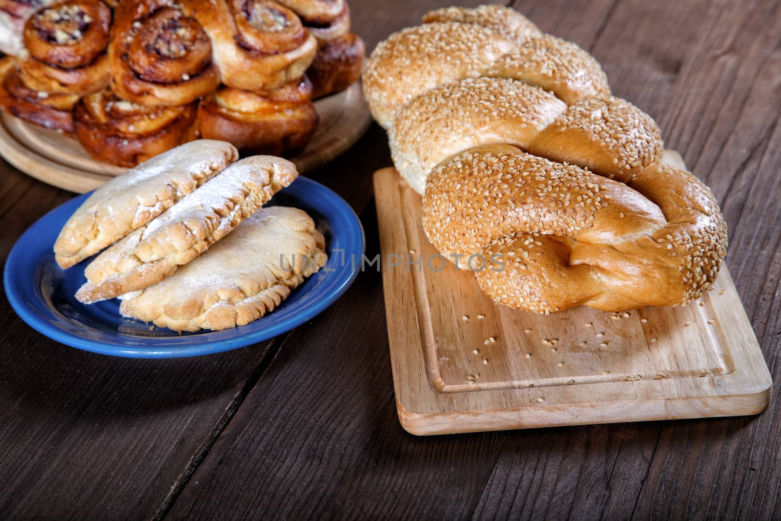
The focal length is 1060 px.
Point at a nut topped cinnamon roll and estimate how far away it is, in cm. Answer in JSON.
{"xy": [130, 128], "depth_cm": 63.9}
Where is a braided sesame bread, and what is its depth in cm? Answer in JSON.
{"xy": [539, 168], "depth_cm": 55.0}
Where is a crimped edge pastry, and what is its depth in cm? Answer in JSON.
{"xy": [185, 229], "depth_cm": 51.6}
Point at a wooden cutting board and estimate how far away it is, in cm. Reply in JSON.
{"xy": [549, 351], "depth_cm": 53.8}
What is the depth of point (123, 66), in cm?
61.5
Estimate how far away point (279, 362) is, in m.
0.55
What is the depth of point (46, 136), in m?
0.69
